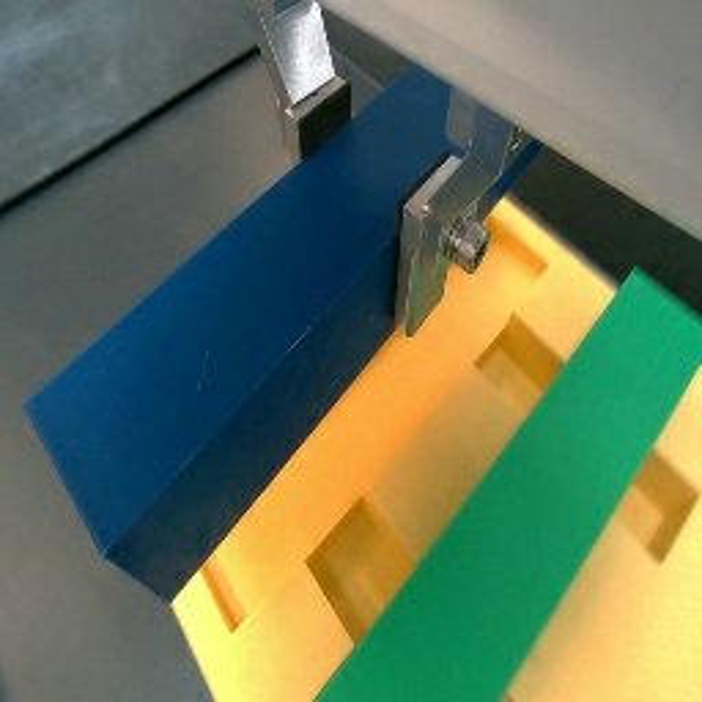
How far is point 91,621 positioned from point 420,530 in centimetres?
17.0

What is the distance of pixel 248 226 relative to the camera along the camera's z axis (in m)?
0.132

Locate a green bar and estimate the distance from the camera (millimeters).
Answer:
(547, 494), 149 millimeters

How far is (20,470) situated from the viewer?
0.248m

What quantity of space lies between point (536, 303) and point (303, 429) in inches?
5.64

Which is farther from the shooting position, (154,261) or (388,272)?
(154,261)

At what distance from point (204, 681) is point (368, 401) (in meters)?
0.126

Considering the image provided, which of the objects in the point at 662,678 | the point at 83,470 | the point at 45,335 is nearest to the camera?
the point at 83,470

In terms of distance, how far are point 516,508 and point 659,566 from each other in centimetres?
6.7

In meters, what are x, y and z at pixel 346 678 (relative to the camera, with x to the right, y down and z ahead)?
(0.001, 0.075, 0.129)

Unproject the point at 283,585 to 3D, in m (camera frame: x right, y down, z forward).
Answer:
(-0.023, 0.069, 0.167)

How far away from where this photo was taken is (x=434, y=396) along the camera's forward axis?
0.208 meters

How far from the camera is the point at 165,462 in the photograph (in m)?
0.098

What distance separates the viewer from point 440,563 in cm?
14.1

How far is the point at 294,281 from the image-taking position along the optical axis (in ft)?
0.396

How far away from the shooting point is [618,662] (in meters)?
0.151

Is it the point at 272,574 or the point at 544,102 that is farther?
the point at 272,574

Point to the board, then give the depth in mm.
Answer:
[415, 440], 188 mm

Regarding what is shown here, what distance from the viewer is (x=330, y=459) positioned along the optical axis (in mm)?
197
